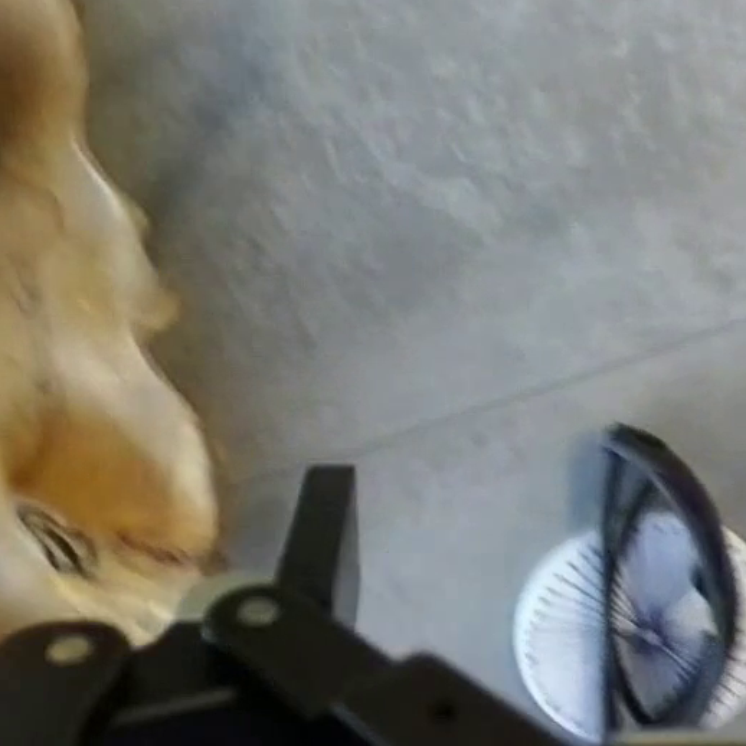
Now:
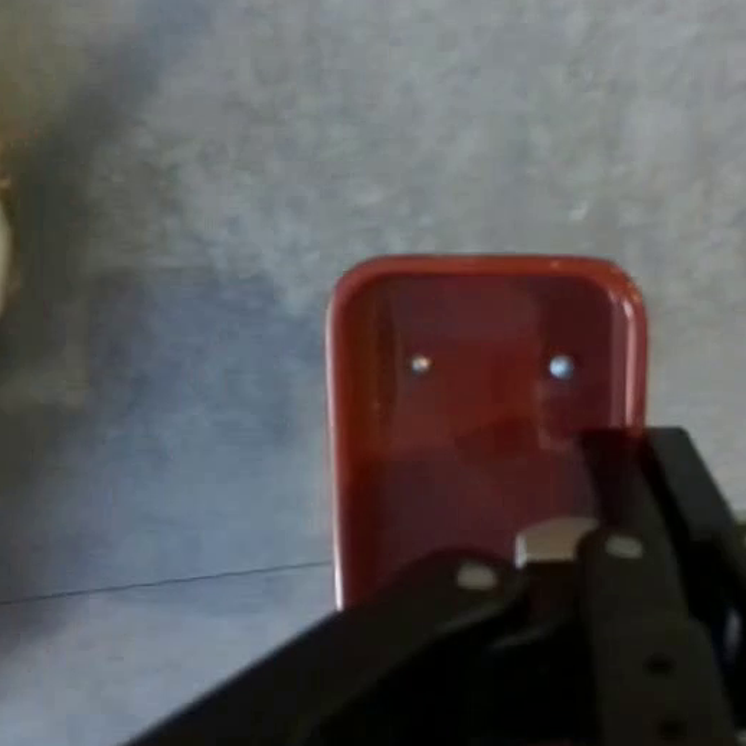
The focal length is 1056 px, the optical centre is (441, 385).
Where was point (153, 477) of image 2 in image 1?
[295, 359]
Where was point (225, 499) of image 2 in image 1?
[359, 368]
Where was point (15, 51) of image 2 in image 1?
out of view
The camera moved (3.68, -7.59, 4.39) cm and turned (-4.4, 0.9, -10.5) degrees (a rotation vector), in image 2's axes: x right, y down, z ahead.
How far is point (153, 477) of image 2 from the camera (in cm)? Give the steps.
Same point in image 1: (295, 359)
Lens distortion: small
With the camera's turn undone = (295, 359) rotated by (4.4, -0.9, 10.5) degrees = (292, 250)
Parallax in y = 250 - 477 = -227 px
Pixels from centre = 250 - 385 = -135 px
Depth = (focal length * move down - pixels from centre * move ahead) / parallax = (1056 * (-7.59) - (-135) * 4.39) / (-227) = (-8015.04 - (-592.65)) / (-227) = -7422.39 / (-227) = 32.7 cm
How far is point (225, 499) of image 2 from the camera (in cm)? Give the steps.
Same point in image 1: (359, 368)
Lens distortion: small
With the camera's turn undone = (359, 368) rotated by (4.4, -0.9, 10.5) degrees = (354, 271)
Parallax in y = 271 - 499 = -228 px
Pixels from centre = 271 - 385 = -114 px
Depth = (focal length * move down - pixels from centre * move ahead) / parallax = (1056 * (-7.59) - (-114) * 4.39) / (-228) = (-8015.04 - (-500.46)) / (-228) = -7514.58 / (-228) = 33.0 cm
